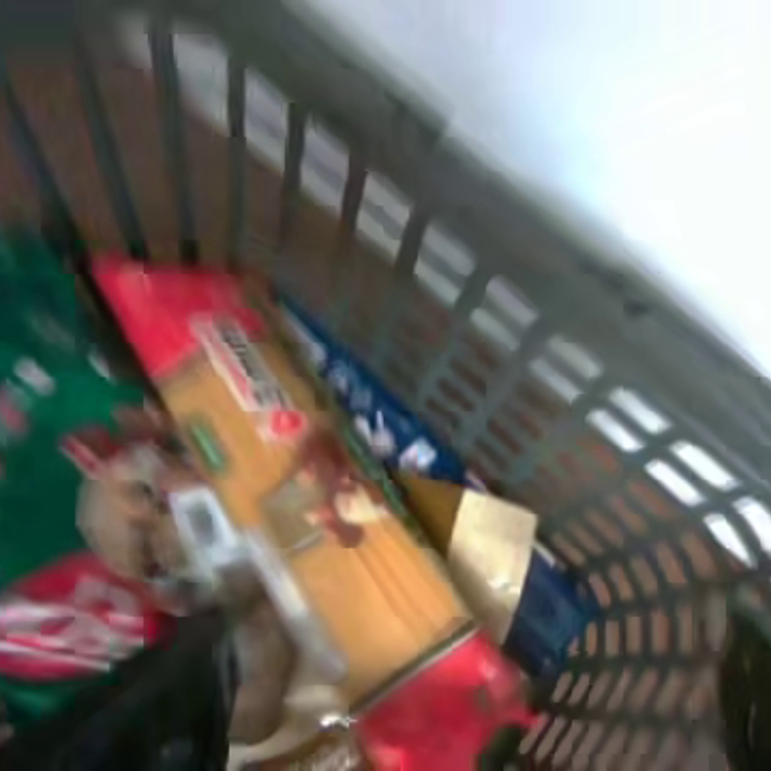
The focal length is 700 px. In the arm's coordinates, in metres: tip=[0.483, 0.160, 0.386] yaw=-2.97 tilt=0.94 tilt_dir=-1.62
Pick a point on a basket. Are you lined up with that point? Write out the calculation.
Basket: pixel (183, 131)
Going straight down, the gripper lands at: (316, 713)
Gap right in the image: about -0.103 m
Gap up in the image: about 0.261 m
Image right, in the arm's axes = (cos(yaw), sin(yaw)) = (cos(-2.97), sin(-2.97)) = (-0.985, -0.171)
Image up, in the arm's axes = (-sin(yaw), cos(yaw)) = (0.171, -0.985)
Move = gap right * image right + gap up * image up = -0.103 * (-0.985, -0.171) + 0.261 * (0.171, -0.985) = (0.146, -0.239) m
Target = tip + move = (0.483, 0.160) + (0.146, -0.239) = (0.629, -0.079) m
Distance to move = sqrt(0.146^2 + (-0.239)^2) = 0.280 m
Lined up (within 0.02 m)? 0.280 >= 0.02, so no
